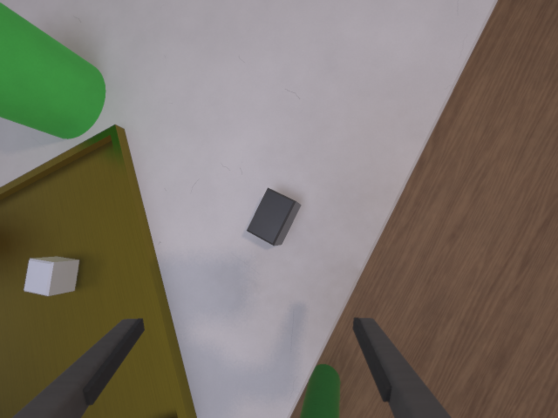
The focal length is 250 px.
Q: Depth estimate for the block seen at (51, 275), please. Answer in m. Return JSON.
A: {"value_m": 0.208}
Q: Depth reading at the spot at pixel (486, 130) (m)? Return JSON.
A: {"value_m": 0.721}
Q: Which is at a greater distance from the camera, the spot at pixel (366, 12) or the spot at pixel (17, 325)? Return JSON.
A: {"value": "spot at pixel (17, 325)"}
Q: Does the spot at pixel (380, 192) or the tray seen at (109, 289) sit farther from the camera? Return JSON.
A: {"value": "tray seen at (109, 289)"}
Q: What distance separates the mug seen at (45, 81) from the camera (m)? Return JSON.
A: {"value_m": 0.200}
